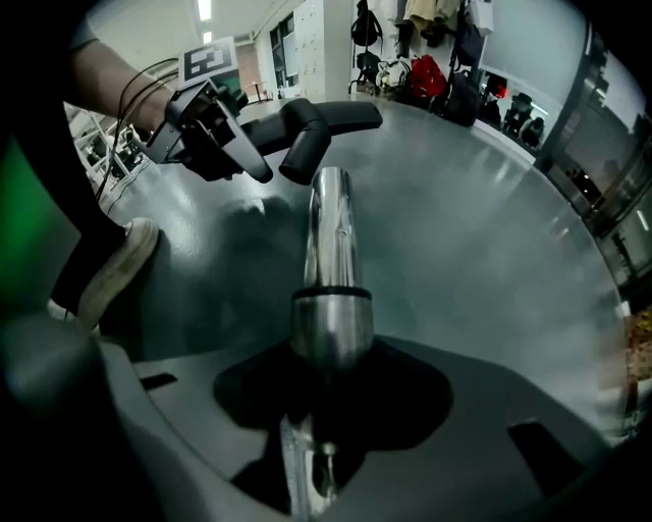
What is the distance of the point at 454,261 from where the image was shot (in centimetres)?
18.5

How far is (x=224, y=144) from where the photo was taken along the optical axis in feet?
0.391

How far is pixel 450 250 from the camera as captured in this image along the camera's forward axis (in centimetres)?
19.2

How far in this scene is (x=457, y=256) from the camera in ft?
0.617

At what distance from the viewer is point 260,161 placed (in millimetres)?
150

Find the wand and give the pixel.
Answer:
[332, 235]

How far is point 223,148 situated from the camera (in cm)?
12.1
